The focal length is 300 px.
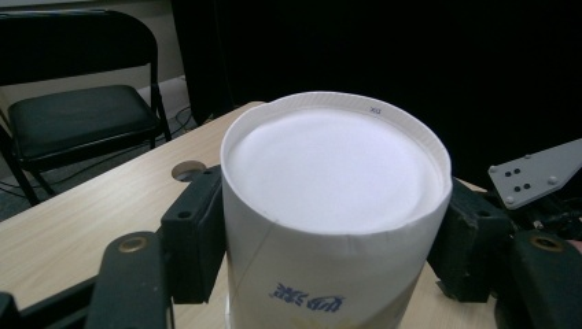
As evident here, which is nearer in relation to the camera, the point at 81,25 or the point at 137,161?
the point at 137,161

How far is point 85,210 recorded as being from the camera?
358 millimetres

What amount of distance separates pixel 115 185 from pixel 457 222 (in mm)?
423

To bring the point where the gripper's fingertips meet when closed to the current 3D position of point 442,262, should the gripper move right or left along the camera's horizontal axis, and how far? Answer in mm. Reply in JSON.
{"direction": "right", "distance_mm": 32}

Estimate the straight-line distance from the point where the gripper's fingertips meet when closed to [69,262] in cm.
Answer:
31.7

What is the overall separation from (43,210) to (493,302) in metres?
0.516

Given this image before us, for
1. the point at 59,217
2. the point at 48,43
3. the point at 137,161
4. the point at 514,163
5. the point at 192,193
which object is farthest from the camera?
the point at 48,43

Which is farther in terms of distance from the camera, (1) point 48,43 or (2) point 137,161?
(1) point 48,43

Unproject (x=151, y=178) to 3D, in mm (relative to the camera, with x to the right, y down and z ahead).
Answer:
(-194, 19, 412)

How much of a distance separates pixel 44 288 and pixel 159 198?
0.143m

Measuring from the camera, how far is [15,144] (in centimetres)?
83.3

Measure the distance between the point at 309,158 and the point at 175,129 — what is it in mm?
1714

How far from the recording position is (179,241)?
0.228 ft

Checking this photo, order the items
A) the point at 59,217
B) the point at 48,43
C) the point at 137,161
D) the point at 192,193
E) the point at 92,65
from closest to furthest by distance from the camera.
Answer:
the point at 192,193 < the point at 59,217 < the point at 137,161 < the point at 48,43 < the point at 92,65

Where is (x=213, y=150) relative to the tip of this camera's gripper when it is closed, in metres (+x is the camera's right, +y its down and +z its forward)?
(-0.134, -0.031, 0.364)

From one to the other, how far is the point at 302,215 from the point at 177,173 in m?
0.398

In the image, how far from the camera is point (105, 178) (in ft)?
1.328

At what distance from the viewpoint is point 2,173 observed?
4.230ft

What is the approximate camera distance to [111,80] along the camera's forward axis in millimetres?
1422

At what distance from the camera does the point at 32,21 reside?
67.5 cm

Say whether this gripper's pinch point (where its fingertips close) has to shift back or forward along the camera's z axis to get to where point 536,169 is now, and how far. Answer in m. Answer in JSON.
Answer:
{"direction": "forward", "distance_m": 0.141}

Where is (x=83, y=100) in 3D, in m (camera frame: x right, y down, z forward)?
(-0.726, -0.224, 1.030)

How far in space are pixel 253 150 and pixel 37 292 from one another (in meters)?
0.325

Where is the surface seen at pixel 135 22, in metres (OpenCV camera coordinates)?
(-0.423, -0.386, 0.800)

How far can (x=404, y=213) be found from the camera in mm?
66

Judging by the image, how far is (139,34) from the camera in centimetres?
82.7

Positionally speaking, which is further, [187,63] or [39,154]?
[187,63]
